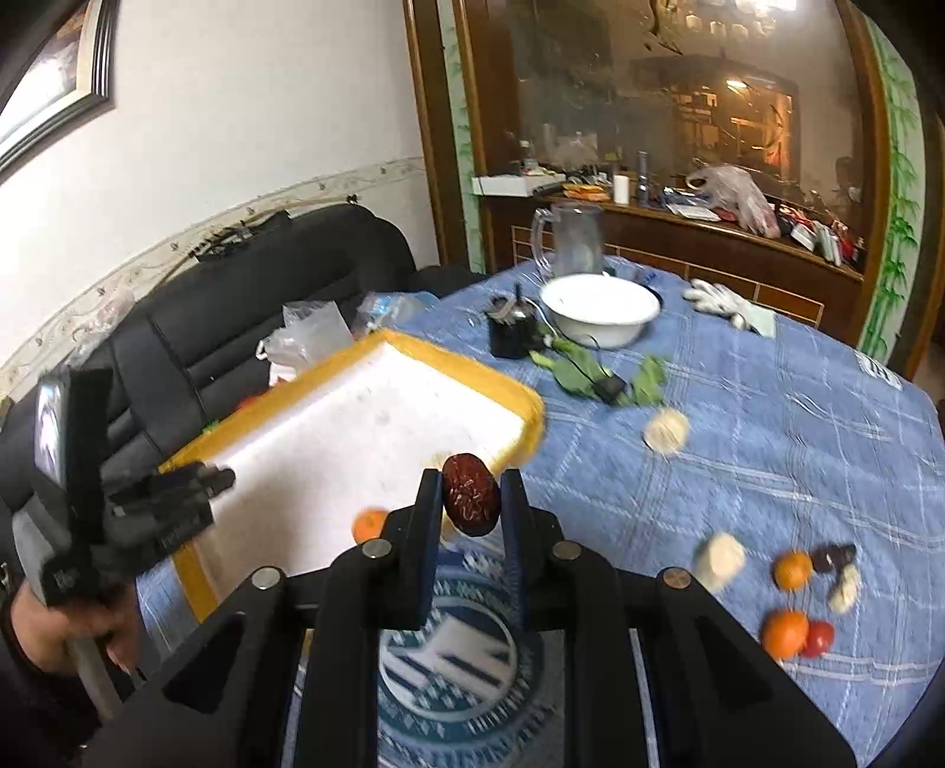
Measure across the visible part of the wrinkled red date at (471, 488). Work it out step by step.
Real size ≈ 2.9 cm
Edges: (470, 454), (474, 537)
Apparent size = √((474 - 470)² + (537 - 454)²) = 83 px
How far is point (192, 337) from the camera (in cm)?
77.5
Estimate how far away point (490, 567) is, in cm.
22.9
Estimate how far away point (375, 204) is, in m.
1.331
